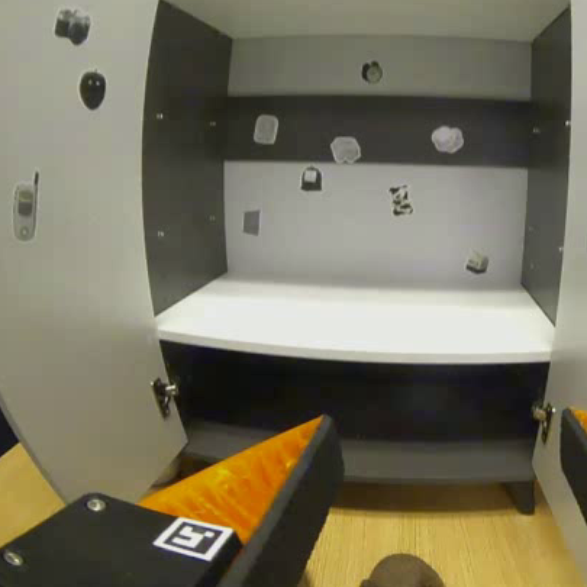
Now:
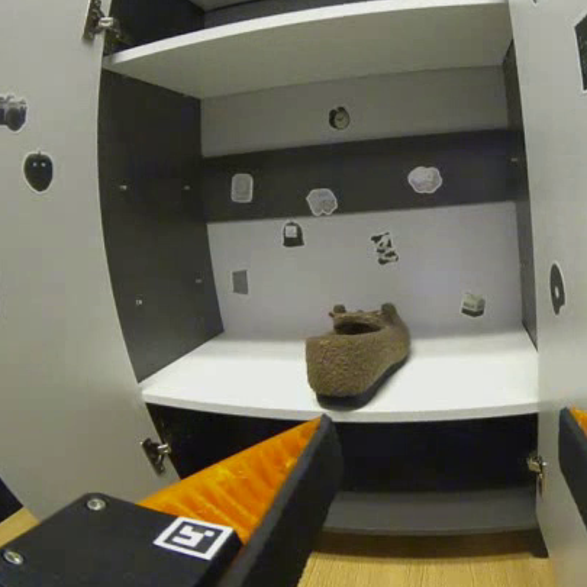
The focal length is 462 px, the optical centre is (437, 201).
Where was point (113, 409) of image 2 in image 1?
[128, 344]
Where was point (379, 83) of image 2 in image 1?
[413, 45]
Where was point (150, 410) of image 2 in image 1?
[161, 347]
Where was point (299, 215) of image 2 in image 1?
[319, 160]
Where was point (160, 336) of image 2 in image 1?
[169, 272]
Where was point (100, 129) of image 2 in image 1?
[151, 56]
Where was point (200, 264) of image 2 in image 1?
[214, 201]
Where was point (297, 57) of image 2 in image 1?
[350, 10]
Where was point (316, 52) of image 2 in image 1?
[371, 8]
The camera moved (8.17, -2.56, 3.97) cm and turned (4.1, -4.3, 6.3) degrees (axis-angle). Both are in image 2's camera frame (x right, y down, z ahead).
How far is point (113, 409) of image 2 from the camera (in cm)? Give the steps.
Match in image 1: (128, 344)
Lens distortion: too large to triangulate
Estimated depth ≈ 38.6 cm
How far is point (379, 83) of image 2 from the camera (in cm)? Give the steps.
Match in image 1: (413, 45)
Lens distortion: too large to triangulate
Estimated depth ≈ 72.5 cm
